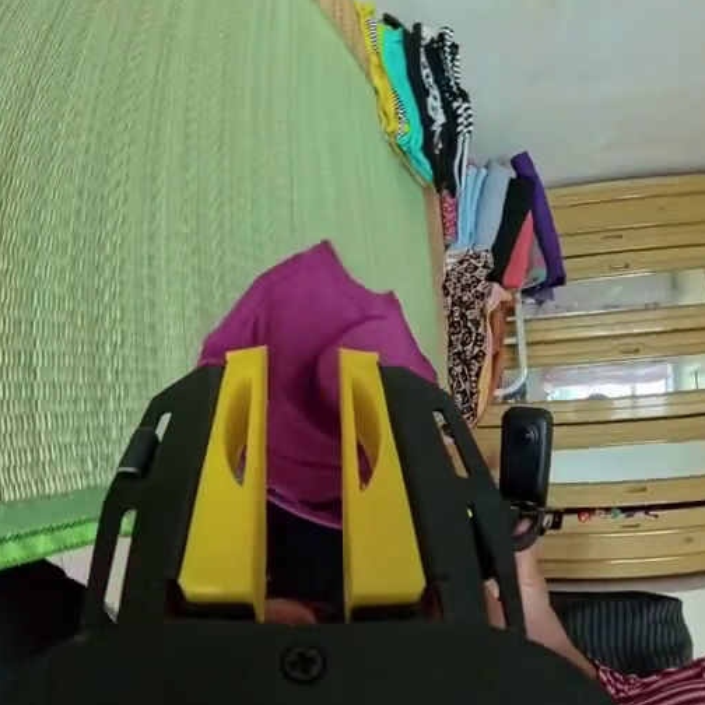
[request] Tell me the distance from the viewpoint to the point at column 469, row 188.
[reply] about 4.3 feet
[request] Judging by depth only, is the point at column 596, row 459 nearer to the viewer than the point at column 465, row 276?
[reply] nope
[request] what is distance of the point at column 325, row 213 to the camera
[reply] about 1.6 feet
